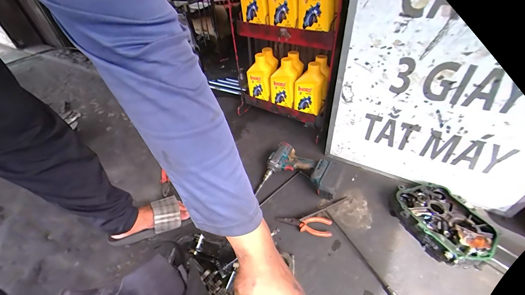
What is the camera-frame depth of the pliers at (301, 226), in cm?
67.4
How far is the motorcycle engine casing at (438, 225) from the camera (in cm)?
63.7
